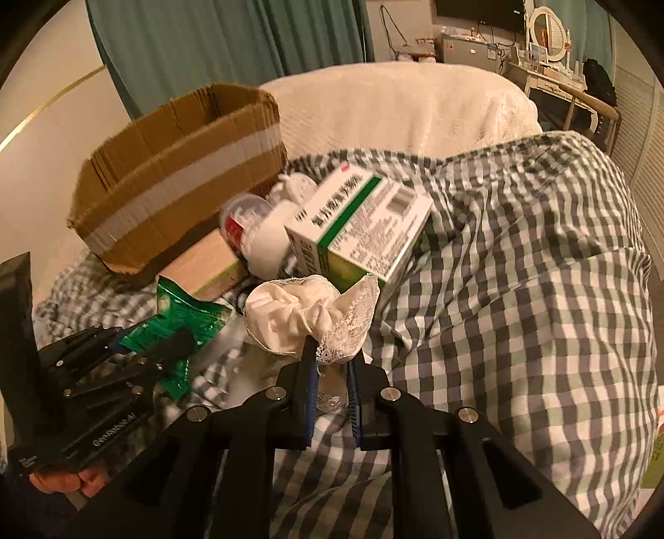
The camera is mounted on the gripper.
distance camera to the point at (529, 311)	12 cm
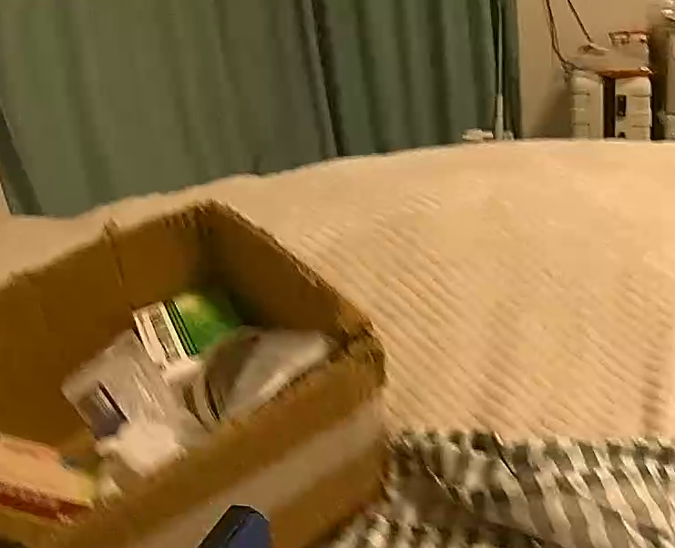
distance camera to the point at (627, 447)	29 cm
